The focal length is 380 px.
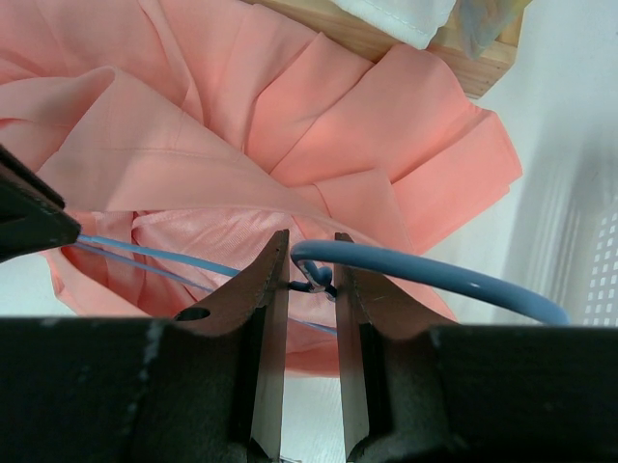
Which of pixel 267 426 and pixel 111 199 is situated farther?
pixel 111 199

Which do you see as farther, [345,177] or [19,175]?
[345,177]

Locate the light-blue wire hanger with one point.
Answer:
(434,270)

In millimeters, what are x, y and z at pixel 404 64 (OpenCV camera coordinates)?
(70, -120, 299)

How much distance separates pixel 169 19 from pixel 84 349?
1.083 feet

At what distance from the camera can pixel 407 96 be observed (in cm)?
30.1

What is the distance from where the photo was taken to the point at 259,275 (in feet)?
0.336

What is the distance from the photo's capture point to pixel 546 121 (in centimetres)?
35.5

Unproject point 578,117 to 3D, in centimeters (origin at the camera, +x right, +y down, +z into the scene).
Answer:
(24.9, -9.3, 35.9)

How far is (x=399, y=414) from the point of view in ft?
0.164

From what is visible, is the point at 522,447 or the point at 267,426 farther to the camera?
the point at 267,426

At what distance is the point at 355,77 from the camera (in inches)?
12.03

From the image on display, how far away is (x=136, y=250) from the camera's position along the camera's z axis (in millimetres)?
263

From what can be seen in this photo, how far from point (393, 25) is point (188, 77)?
19.8 cm

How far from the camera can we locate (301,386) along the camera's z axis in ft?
0.910

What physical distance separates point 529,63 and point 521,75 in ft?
0.055

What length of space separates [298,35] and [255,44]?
0.117 ft

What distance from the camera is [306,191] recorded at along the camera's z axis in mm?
286
